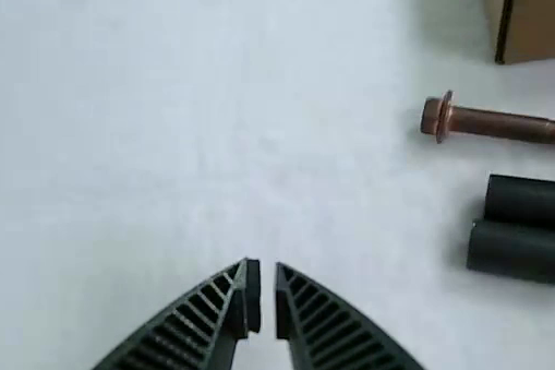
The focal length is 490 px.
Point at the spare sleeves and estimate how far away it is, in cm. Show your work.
Position in the image: (541, 205)
Endpoints: (538, 226), (545, 181)
Span in pixels = √((545 − 538)² + (226 − 181)²) = 46 px
True span ≈ 1.5 cm
Depth = focal length × true span / span in pixels = 490 × 1.5 / 46 = 16.0 cm
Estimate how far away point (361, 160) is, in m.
0.203
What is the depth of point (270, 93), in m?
0.231
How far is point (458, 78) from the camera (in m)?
0.208
